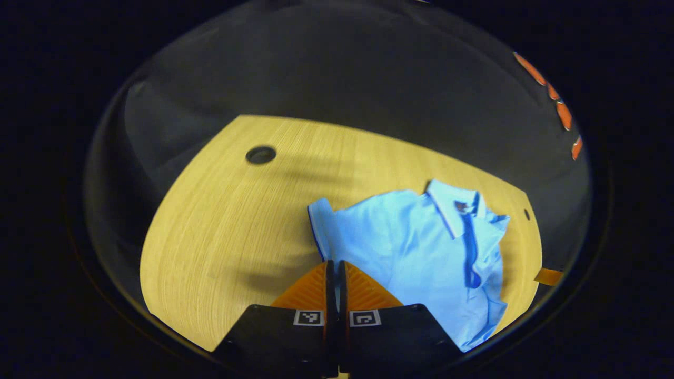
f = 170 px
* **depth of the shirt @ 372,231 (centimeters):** 21
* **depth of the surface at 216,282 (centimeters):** 15
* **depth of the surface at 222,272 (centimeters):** 16
